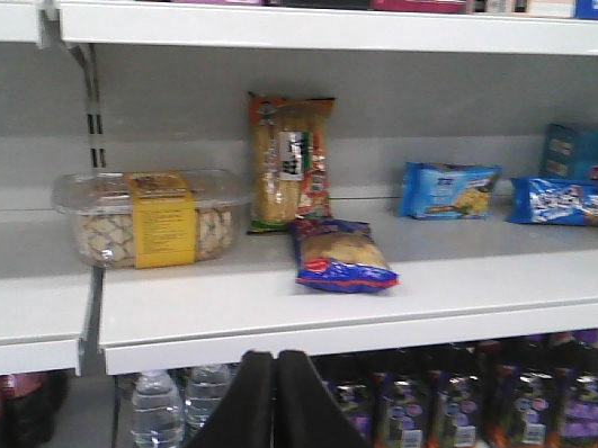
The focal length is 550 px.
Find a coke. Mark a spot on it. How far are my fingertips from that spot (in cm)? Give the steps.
Where the fingertips would meet: pixel (276, 389), depth ~ 12.0 cm
Coke: pixel (25, 391), depth ~ 77.2 cm
Ahead = object depth - fingertip depth = 77.2 - 12.0 = 65.2 cm
Right of the fingertips ~ -34.5 cm
Down from the fingertips ~ 16.4 cm
Distance = sqrt(ahead**2 + right**2 + down**2) = sqrt(65.2**2 + (-34.5)**2 + 16.4**2) = 75.6 cm
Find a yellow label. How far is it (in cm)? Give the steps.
Pixel: (162, 203)
Opposite edges: (133, 221), (195, 214)
Size in pixels = sqrt((195 - 133)**2 + (221 - 214)**2) = 62 px
Actual size ~ 7.1 cm
Distance = focal length * actual size / size in pixels = 550 * 7.1 / 62 = 63.0 cm
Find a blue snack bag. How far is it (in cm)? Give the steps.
Pixel: (440, 190)
Opposite edges: (404, 190), (490, 193)
Size in pixels = sqrt((490 - 404)**2 + (193 - 190)**2) = 86 px
Actual size ~ 13.6 cm
Distance = focal length * actual size / size in pixels = 550 * 13.6 / 86 = 87.0 cm
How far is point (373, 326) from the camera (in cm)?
58.9
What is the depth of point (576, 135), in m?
0.901
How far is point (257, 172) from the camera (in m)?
0.817
